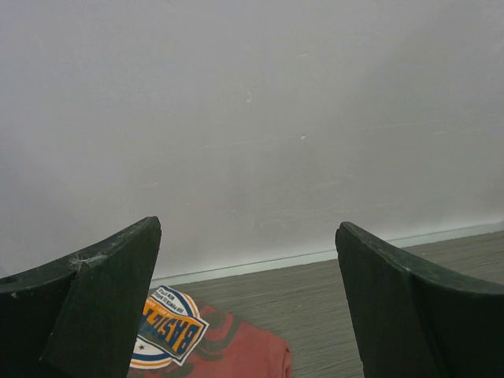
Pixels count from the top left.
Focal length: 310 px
the red cloth at 233,350 L/R	left
